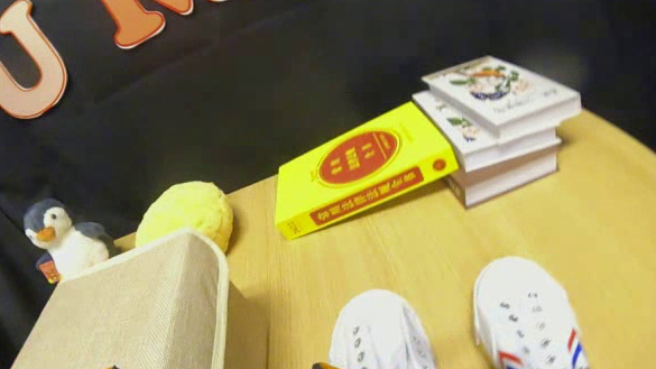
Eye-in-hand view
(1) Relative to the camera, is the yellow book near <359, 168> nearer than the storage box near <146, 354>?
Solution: No
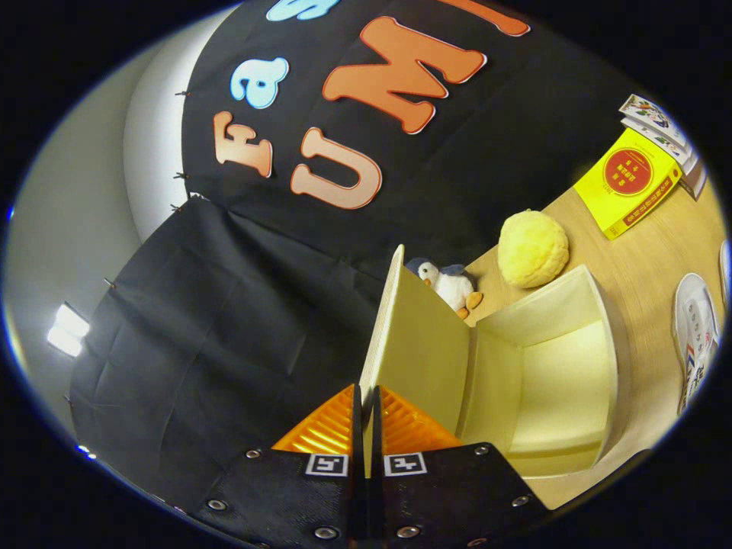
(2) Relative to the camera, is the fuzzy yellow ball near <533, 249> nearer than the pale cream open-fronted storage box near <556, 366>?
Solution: No
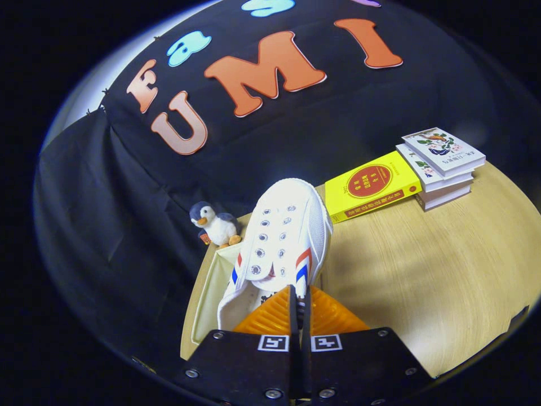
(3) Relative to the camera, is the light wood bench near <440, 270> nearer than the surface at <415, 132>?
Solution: Yes
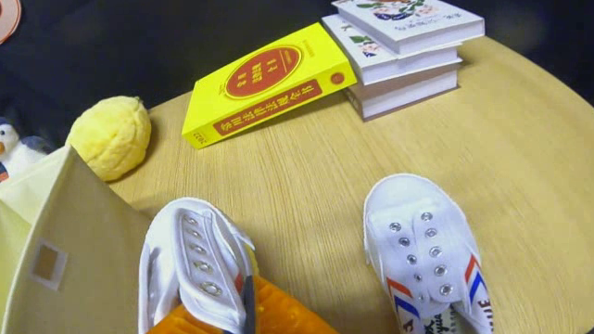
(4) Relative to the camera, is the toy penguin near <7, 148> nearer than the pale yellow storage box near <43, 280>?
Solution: No
